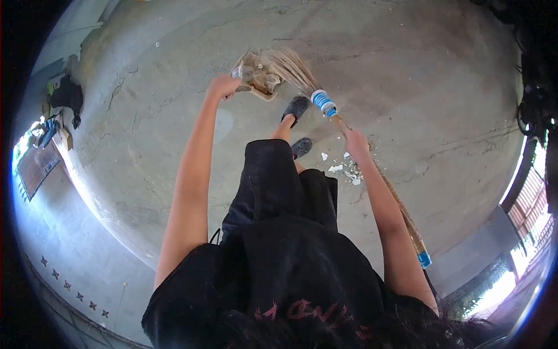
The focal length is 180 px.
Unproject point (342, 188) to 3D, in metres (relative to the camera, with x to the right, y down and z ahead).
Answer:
(0.435, 0.124, 1.350)

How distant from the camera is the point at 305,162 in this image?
1.175 m

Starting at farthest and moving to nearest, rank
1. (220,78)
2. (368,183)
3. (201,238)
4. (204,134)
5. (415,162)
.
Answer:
(415,162), (368,183), (220,78), (204,134), (201,238)

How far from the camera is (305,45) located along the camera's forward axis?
0.794 meters

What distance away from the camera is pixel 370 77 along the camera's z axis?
85.6cm

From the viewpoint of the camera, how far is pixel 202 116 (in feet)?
1.019

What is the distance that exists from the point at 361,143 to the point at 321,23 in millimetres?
786

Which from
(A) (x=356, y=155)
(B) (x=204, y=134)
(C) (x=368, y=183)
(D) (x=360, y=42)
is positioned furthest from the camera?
(D) (x=360, y=42)

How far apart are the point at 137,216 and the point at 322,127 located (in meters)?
2.193

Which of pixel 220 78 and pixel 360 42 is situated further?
pixel 360 42

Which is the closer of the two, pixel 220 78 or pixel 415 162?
pixel 220 78

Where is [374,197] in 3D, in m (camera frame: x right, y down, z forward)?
(0.208, 0.059, 0.385)

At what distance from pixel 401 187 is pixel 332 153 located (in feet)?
2.456

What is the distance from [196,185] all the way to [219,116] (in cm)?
87.9

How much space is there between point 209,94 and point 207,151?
0.402 ft

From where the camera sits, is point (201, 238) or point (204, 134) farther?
point (204, 134)

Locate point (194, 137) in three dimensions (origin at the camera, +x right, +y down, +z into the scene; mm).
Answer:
(-170, -65, 295)

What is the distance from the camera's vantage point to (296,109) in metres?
0.988

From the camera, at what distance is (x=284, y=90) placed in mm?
956

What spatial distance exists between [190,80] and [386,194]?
3.840 ft

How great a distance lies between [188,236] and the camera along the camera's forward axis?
19.3cm

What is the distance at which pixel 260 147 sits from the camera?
633 mm

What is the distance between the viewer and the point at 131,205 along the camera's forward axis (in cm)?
144.1
